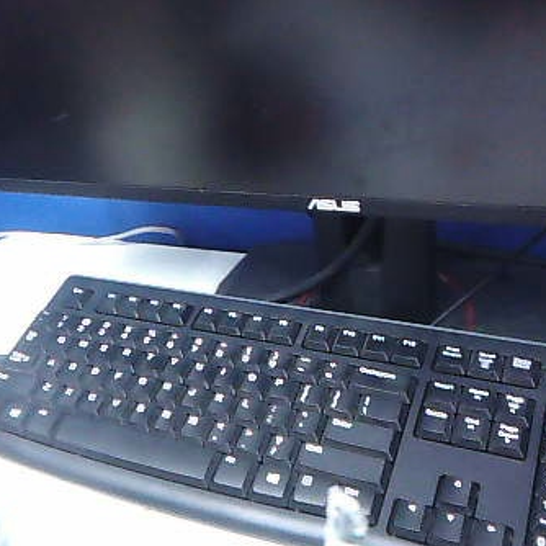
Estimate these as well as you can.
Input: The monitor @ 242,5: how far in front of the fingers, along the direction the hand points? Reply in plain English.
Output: 30.0 cm ahead.
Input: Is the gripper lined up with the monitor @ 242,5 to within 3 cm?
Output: Yes.
